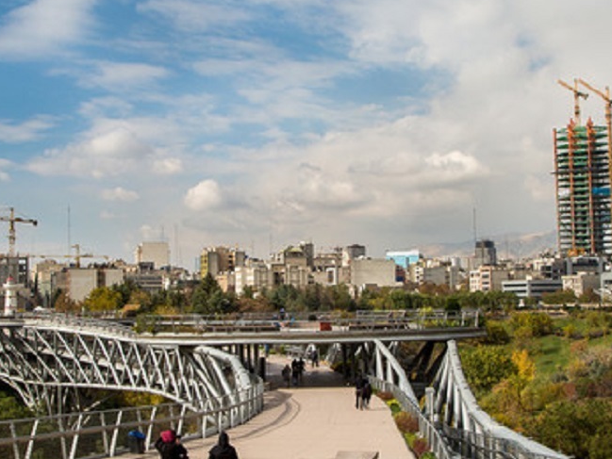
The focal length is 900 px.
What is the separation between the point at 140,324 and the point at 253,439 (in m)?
43.1

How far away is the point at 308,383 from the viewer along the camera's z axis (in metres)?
48.9

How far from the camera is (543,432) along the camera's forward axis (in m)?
33.7

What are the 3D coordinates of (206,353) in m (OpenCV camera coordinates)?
(-5.39, 6.77, 49.07)

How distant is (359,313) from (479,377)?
14174 mm

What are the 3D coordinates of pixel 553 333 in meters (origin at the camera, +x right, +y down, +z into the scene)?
(20.93, 8.81, 78.46)

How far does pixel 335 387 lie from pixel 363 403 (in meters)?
11.5

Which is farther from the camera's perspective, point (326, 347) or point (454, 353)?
point (326, 347)

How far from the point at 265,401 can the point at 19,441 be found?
20.0m

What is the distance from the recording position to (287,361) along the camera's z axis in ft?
231

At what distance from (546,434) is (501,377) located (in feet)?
89.7

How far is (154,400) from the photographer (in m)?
74.4

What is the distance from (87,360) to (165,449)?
5740 centimetres

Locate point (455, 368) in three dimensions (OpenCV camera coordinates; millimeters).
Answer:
(7745, 7243, 47660)

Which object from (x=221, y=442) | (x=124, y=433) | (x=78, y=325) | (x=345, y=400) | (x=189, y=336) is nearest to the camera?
(x=221, y=442)

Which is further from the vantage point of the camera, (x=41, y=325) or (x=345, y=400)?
(x=41, y=325)

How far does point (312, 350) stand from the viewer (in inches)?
2978

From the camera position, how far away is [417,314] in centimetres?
7051

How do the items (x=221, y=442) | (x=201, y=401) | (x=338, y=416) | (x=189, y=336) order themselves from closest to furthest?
(x=221, y=442) < (x=338, y=416) < (x=201, y=401) < (x=189, y=336)

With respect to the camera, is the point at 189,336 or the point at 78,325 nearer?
the point at 189,336

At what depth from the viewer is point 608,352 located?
6590cm

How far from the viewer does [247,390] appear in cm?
3068

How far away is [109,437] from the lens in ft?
65.7
